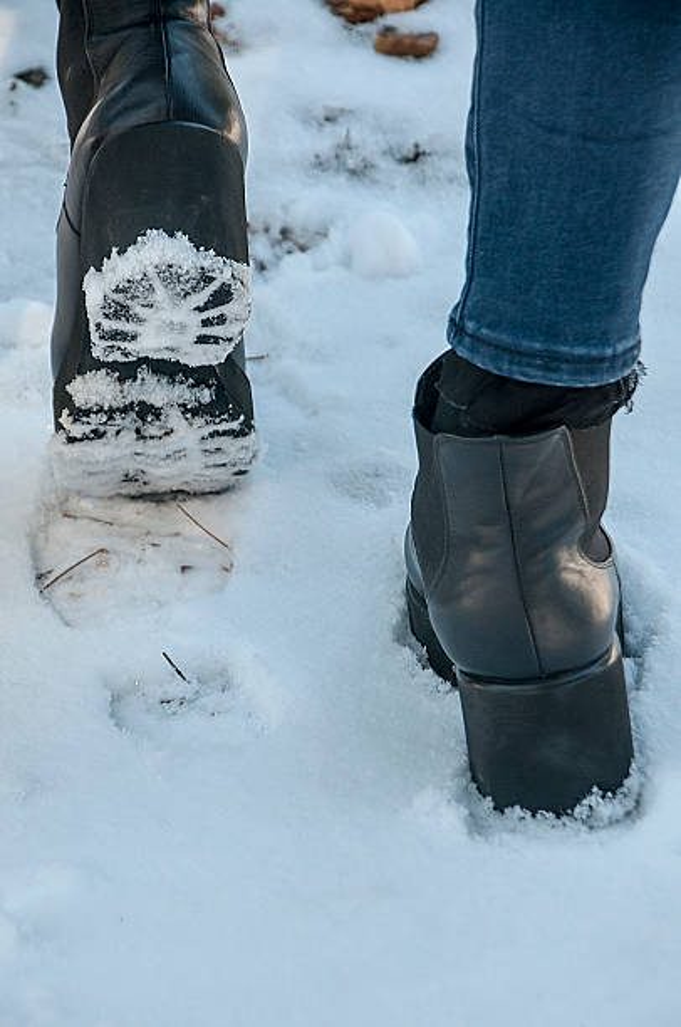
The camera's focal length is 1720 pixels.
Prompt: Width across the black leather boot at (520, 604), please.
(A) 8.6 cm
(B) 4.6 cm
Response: A

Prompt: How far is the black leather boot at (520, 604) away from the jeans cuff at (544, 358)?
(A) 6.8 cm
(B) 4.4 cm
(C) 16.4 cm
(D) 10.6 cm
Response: D

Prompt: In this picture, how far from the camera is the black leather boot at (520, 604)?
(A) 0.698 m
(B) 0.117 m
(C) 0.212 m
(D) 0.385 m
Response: A

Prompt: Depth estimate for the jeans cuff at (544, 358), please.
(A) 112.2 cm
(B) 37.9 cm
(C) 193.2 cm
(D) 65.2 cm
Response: D

